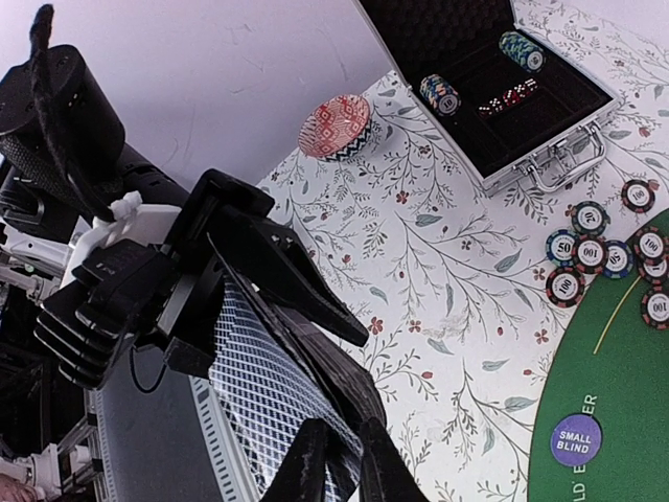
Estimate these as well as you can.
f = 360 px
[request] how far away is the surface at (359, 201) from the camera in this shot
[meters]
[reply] Its depth is about 0.474 m.
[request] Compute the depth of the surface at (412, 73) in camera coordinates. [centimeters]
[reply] It's about 45.0 cm away.
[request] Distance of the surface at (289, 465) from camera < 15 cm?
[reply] Yes.
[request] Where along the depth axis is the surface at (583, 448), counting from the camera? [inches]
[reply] That's 8.8 in.
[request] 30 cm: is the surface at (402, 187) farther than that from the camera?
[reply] Yes.
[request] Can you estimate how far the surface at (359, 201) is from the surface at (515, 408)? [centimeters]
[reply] Close to 31.8 cm.
